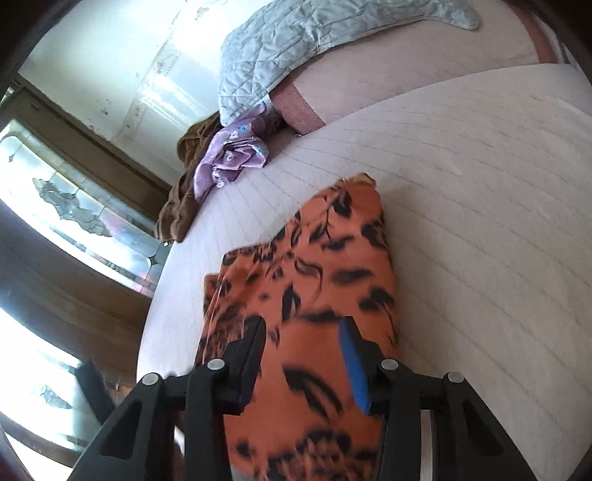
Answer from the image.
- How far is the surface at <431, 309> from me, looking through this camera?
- 16.0cm
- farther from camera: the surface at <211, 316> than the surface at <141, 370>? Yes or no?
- no
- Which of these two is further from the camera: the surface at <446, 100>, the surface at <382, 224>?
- the surface at <446, 100>
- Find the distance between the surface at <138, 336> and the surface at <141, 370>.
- 48.3cm
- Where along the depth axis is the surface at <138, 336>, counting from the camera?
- 87.6cm
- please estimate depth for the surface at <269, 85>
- 42.3cm
